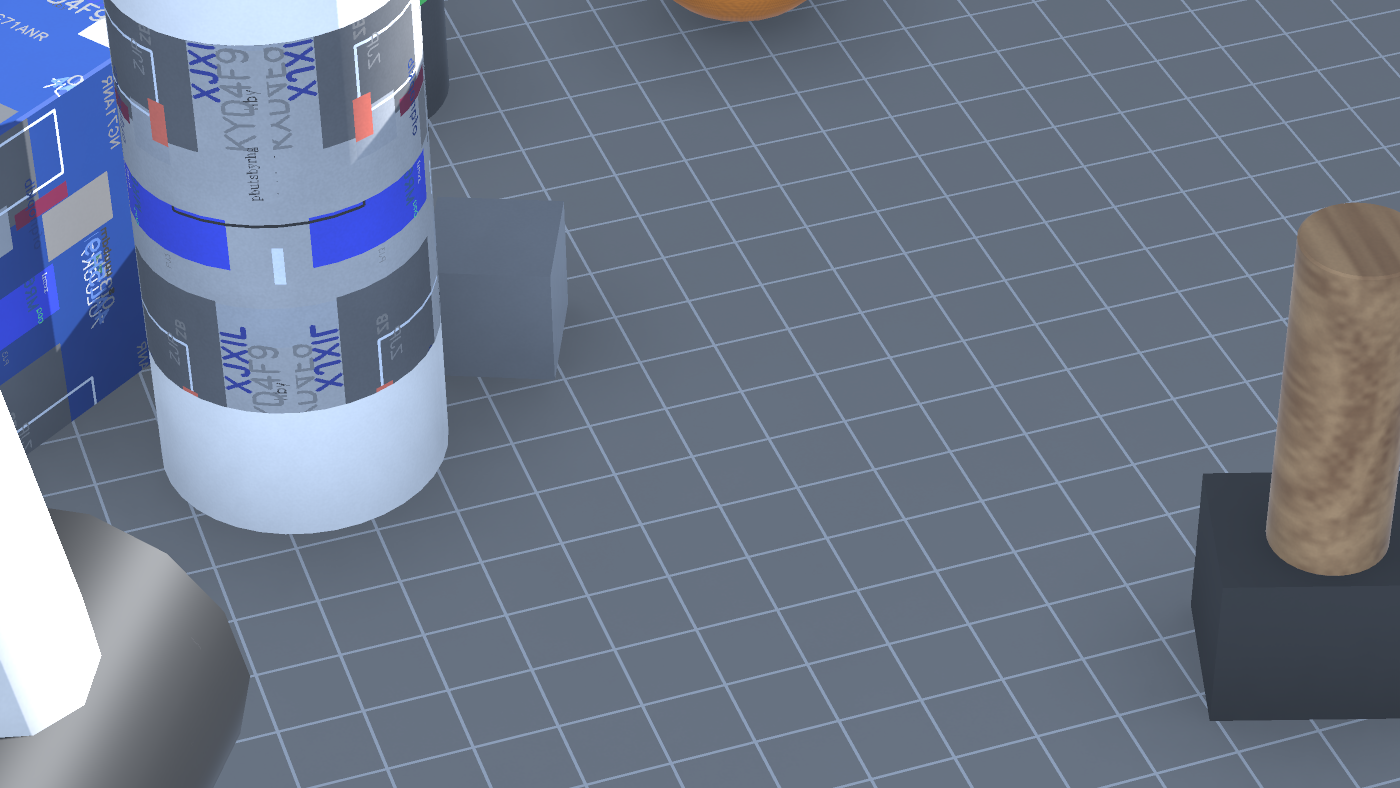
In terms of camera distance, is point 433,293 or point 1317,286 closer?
point 1317,286

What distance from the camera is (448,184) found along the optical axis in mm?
1102

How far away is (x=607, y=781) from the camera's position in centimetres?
90.9

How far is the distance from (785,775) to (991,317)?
189 mm

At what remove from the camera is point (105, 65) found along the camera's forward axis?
0.974 m

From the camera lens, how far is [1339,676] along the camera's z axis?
0.914 meters

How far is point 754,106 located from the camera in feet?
3.714

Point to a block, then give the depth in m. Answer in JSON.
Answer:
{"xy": [501, 286], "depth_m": 1.012}

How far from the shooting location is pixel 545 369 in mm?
1028

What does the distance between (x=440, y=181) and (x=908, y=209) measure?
0.446ft

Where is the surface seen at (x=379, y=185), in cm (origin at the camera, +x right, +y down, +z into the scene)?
(-7.8, -5.1, 92.7)

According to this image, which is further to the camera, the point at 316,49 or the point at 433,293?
the point at 433,293

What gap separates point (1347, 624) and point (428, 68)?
0.352 meters

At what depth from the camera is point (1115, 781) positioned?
0.907 meters

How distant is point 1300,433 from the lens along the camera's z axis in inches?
34.54

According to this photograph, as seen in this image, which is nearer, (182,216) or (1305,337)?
(1305,337)

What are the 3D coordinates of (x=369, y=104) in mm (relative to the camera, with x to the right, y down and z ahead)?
(-79, -69, 911)

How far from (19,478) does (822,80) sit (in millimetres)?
527
